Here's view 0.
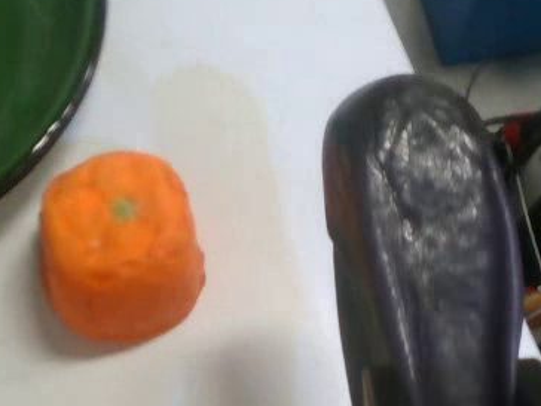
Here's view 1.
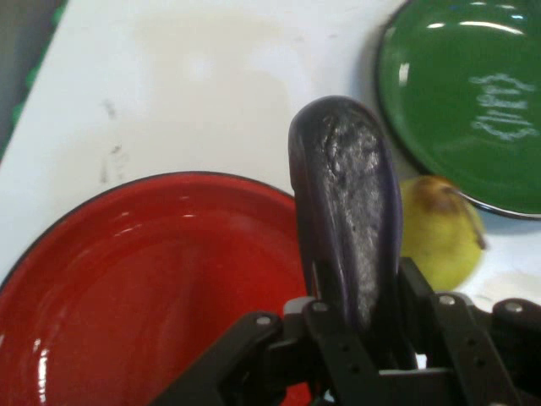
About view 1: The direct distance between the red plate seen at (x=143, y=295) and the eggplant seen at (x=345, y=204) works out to 207 mm.
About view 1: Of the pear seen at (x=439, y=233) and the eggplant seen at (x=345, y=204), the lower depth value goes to the eggplant.
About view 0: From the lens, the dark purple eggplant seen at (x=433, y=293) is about 173 mm away.
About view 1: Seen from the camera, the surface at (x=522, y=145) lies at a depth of 410 mm.
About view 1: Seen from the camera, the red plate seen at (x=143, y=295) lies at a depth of 338 mm.
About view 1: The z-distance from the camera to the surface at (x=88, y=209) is 321 mm.
